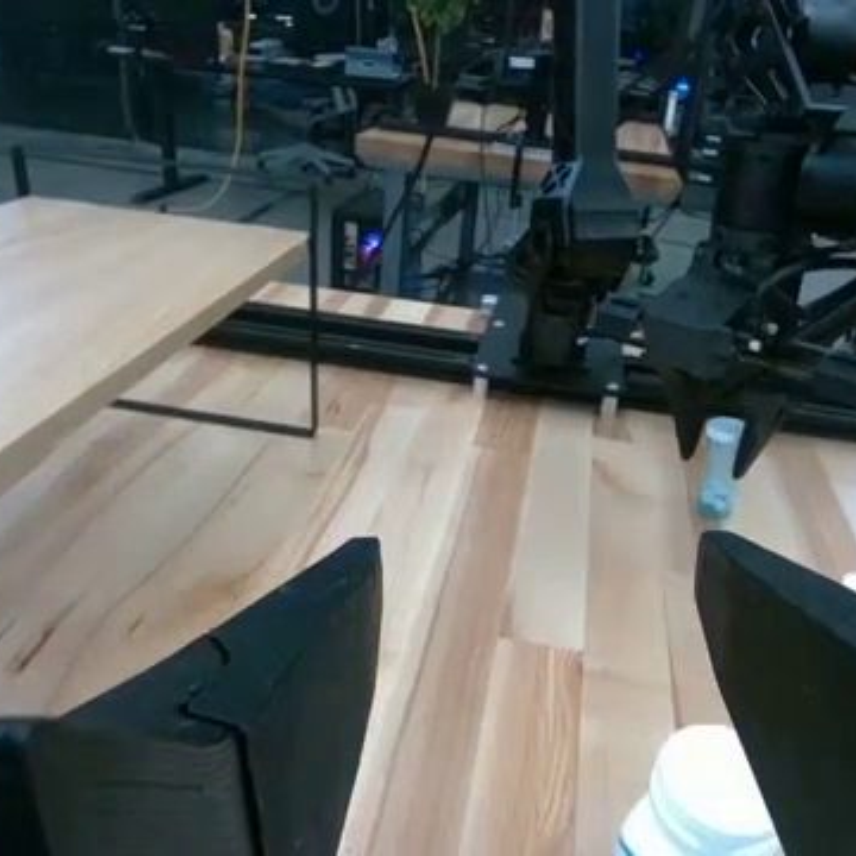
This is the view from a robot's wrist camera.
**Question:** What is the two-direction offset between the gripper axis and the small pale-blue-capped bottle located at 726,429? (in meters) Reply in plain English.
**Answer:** The in-plane displacement from the gripper axis to the small pale-blue-capped bottle located at 726,429 amounts to 0.153m to the right and 0.107m down.

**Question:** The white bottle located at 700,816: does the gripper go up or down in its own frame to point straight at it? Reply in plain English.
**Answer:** For pointing at the white bottle located at 700,816, the required vertical shift in the gripper's own frame is down.

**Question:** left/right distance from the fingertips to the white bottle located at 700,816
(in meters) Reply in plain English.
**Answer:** The sideways correction needed to align the end effector with the white bottle located at 700,816 is 0.057m to the right.

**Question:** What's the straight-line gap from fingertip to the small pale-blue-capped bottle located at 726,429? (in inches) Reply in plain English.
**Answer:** The separation between the fingertips and the small pale-blue-capped bottle located at 726,429 measures 16.2in.

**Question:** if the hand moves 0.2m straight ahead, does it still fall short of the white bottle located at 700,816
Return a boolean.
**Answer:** false

